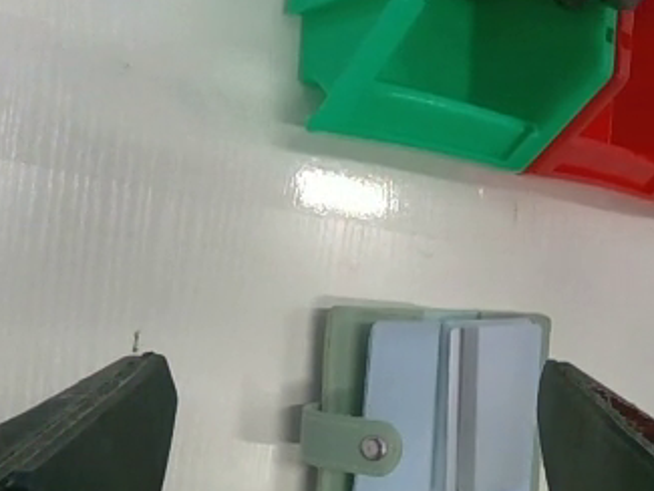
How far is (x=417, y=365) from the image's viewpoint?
35.2cm

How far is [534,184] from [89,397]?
340 millimetres

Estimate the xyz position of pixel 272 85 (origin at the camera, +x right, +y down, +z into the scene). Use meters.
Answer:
(-0.021, -0.064, 0.323)

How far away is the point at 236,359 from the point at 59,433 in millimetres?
214

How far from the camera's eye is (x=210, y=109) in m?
0.308

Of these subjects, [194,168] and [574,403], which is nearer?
[574,403]

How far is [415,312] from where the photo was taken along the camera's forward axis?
14.37 inches

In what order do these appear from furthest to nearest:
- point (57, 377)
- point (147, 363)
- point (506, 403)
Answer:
1. point (506, 403)
2. point (57, 377)
3. point (147, 363)

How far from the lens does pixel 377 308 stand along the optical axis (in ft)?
1.159

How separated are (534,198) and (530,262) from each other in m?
0.035

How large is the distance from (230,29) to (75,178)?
3.35 inches

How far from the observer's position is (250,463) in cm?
32.0

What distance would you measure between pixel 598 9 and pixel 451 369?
17.3 cm

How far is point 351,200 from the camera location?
348mm

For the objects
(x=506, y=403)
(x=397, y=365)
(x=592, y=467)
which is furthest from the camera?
(x=506, y=403)

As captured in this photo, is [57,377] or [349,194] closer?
[57,377]

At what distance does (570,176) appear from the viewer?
1.268ft

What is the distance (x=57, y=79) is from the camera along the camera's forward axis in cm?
27.4

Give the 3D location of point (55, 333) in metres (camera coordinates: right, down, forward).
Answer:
(-0.093, 0.030, 0.274)

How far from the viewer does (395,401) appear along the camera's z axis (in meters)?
0.340

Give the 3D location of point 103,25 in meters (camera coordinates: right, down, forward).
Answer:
(-0.077, -0.077, 0.283)

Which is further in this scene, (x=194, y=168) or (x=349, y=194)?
(x=349, y=194)

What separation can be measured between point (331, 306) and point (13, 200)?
0.136 metres
